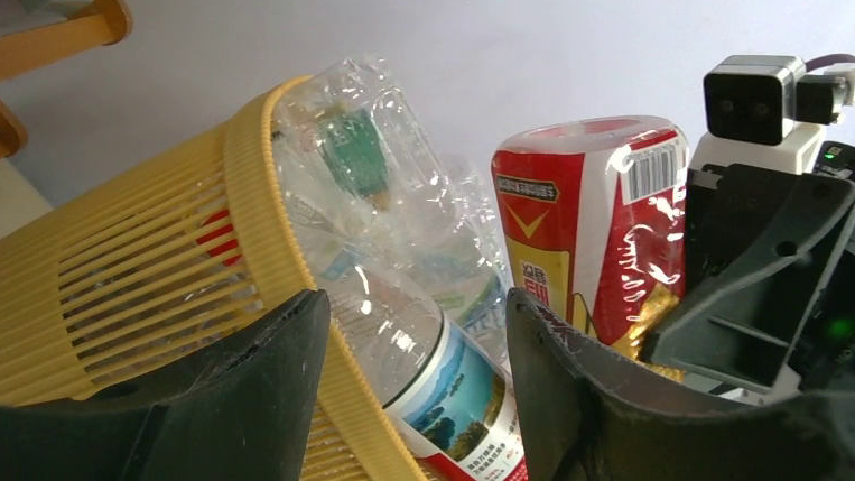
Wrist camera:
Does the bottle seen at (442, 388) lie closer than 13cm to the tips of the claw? Yes
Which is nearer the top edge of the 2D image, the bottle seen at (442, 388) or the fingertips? The fingertips
